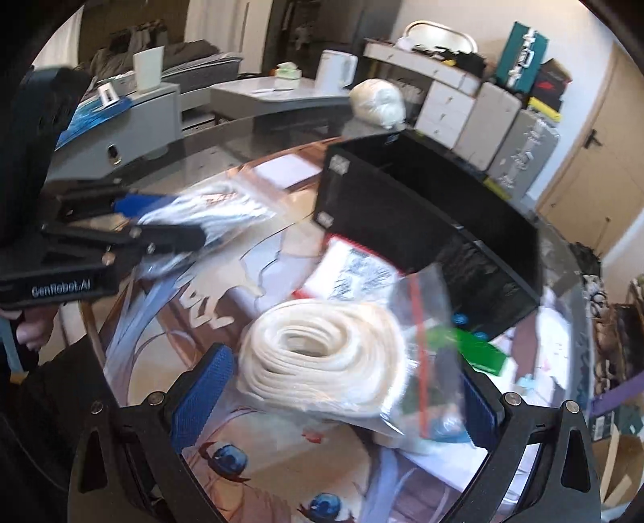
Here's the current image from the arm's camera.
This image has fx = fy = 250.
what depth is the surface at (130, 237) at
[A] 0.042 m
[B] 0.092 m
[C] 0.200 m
[B]

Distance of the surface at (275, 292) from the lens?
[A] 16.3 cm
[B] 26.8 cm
[A]

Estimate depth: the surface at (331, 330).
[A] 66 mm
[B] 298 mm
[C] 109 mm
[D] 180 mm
[C]

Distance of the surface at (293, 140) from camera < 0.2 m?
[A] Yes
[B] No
[B]

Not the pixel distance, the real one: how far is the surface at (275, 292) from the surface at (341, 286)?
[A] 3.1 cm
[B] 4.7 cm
[B]

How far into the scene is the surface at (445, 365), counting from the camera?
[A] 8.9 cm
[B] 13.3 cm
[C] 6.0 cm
[A]

